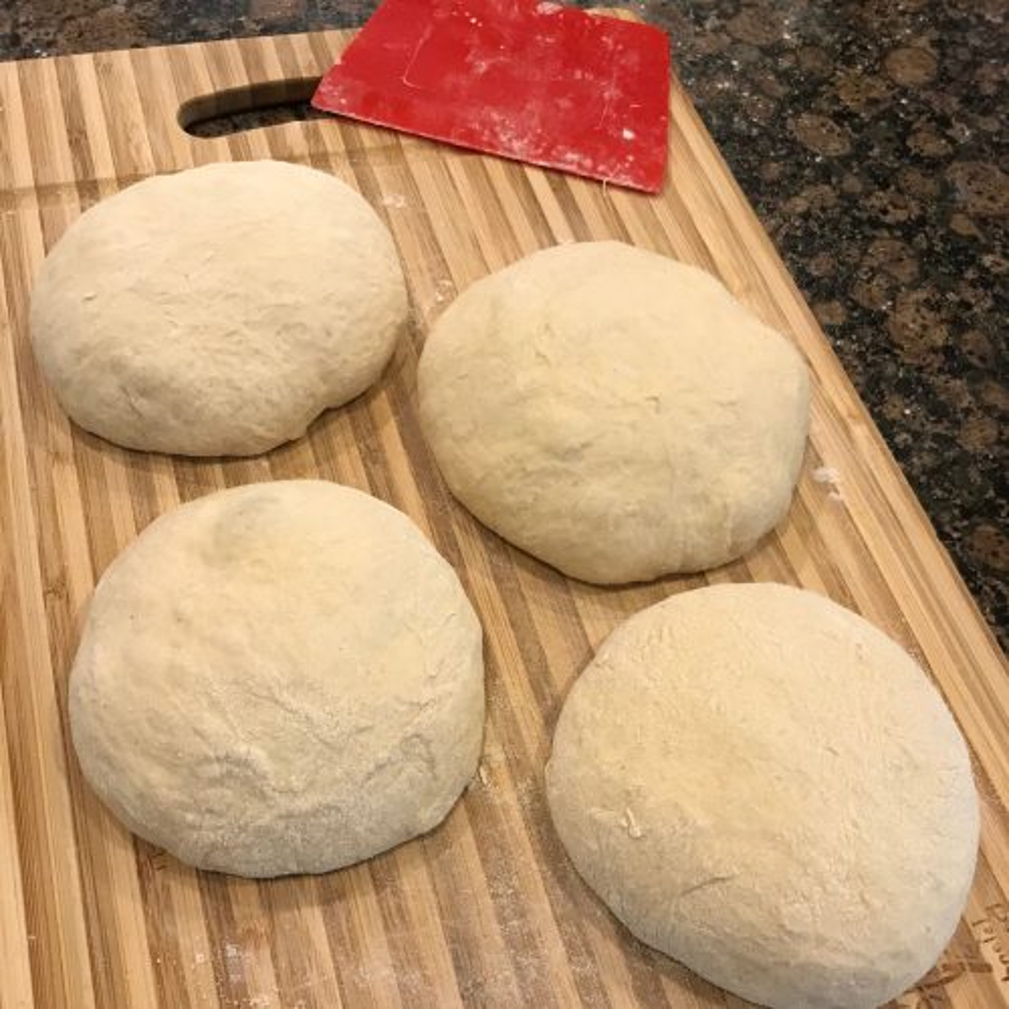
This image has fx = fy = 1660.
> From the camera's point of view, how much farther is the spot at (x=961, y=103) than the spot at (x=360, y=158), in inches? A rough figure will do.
About 6 inches.
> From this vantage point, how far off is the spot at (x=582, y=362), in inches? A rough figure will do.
The camera is 24 inches from the spot at (x=582, y=362).
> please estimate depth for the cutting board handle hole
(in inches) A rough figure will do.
About 30 inches.
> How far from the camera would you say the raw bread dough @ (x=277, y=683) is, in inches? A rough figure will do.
About 22 inches.
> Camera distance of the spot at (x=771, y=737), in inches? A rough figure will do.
Approximately 22 inches.
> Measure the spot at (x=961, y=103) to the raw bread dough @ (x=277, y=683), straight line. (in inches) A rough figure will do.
About 21 inches, straight-line.
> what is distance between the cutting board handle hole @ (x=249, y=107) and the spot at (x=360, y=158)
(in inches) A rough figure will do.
They're about 3 inches apart.
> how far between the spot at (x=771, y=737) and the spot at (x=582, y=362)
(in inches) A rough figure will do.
Best guess: 6 inches.
